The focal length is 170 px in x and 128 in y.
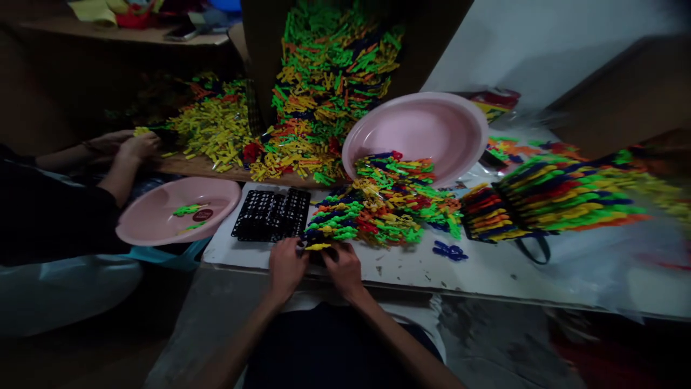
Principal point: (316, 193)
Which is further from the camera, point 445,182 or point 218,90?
point 218,90

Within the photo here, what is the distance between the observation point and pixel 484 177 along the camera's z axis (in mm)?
635

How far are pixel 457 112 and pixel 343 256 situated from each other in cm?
51.6

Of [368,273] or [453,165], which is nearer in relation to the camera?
[368,273]

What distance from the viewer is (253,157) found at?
1.971 feet

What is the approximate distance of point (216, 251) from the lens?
42.3 centimetres

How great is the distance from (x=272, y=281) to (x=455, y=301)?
39.99 inches

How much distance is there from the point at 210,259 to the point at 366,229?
39.7 centimetres

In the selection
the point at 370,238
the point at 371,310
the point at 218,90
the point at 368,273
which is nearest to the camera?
the point at 371,310

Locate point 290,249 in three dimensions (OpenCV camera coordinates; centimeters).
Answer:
(-5.4, 15.6, 35.5)

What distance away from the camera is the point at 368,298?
0.327 meters

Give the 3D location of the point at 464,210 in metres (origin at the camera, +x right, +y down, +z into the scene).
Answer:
(0.449, 0.068, 0.516)

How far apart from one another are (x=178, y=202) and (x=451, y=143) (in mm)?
970

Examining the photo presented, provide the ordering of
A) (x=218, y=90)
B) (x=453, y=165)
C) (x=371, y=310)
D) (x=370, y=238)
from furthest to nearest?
1. (x=218, y=90)
2. (x=453, y=165)
3. (x=370, y=238)
4. (x=371, y=310)

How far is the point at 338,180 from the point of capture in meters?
0.565

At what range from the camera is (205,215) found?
0.619 m

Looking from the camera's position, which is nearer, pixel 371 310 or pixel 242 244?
pixel 371 310

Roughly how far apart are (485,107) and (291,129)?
3.090ft

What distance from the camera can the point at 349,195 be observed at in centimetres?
49.8

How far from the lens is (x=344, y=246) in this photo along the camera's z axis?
0.375 meters

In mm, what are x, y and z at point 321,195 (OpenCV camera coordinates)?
(14, 11, 541)

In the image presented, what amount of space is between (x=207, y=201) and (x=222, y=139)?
305 millimetres

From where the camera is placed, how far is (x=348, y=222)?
0.375m
